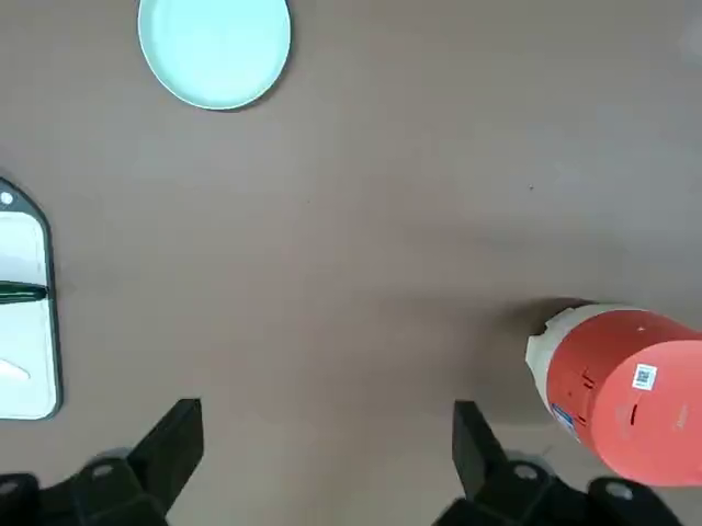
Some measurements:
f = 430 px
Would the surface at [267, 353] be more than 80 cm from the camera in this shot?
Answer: Nope
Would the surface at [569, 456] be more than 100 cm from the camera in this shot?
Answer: Nope
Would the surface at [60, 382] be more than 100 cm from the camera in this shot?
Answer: Nope
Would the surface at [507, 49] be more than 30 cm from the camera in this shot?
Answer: Yep
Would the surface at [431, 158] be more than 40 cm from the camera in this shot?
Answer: Yep
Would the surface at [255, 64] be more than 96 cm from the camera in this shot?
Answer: Nope
